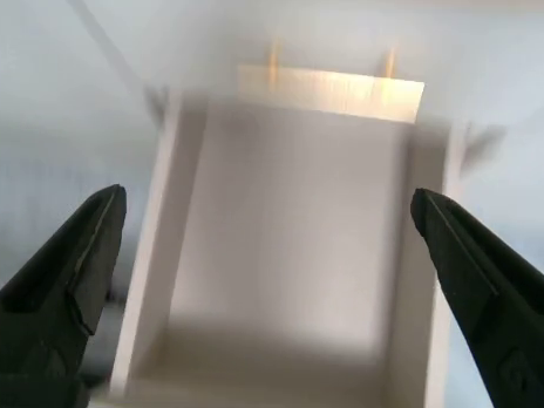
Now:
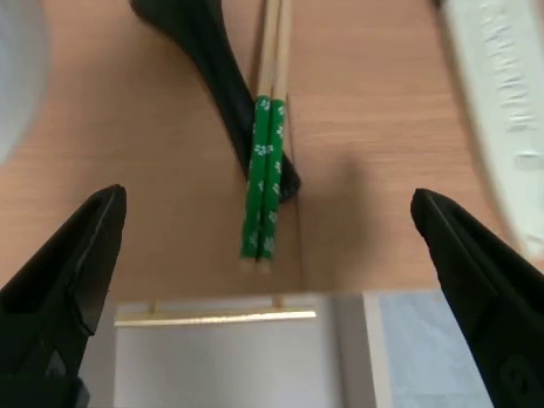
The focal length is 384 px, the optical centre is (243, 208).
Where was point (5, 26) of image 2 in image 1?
out of view
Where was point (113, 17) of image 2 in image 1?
out of view
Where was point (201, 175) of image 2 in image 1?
out of view
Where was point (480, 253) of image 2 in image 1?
on the gripper
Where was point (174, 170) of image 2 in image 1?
out of view
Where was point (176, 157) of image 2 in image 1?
out of view
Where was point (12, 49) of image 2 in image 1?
out of view
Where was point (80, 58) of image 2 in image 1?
out of view
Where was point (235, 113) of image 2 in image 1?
out of view
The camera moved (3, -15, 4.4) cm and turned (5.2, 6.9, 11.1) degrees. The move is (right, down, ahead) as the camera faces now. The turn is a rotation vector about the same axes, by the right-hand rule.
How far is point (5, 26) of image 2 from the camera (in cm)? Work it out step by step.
Same point in image 1: out of view, so can't triangulate
Depth by eye ≈ 15.9 cm
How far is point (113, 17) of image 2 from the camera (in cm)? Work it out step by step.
Same point in image 1: out of view, so can't triangulate
Depth by eye ≈ 22.3 cm
